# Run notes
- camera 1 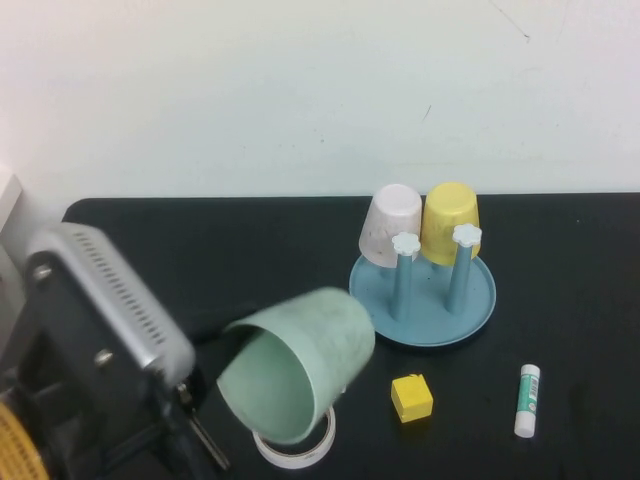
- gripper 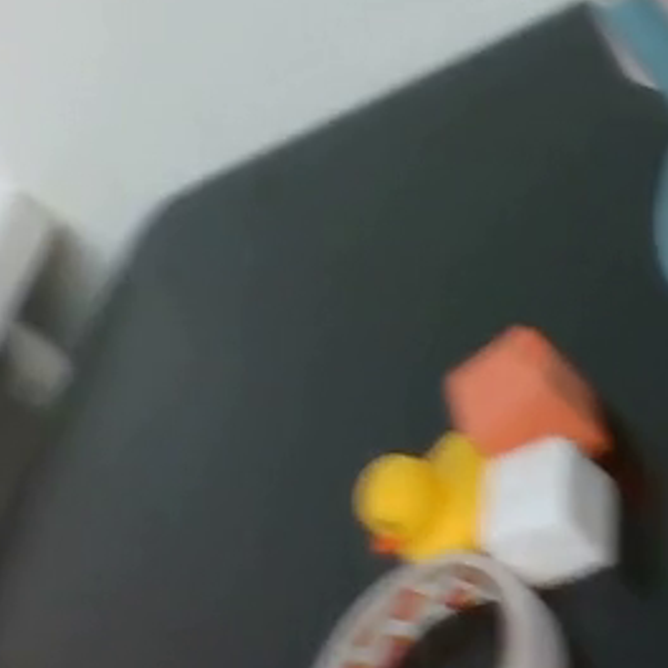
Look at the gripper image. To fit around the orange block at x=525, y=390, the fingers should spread 52 millimeters.
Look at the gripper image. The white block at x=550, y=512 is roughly 44 millimeters across.
